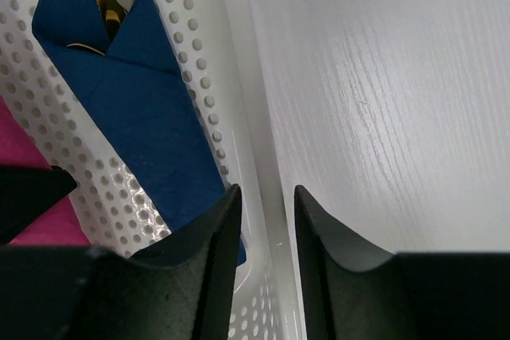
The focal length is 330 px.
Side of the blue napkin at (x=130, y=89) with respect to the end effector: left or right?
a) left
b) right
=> a) left
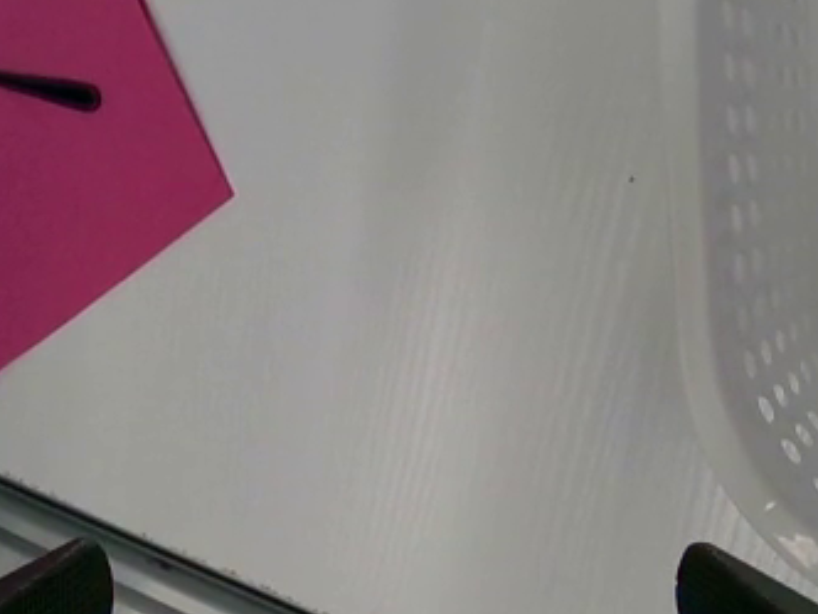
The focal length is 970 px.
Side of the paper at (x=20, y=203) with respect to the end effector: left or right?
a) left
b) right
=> a) left
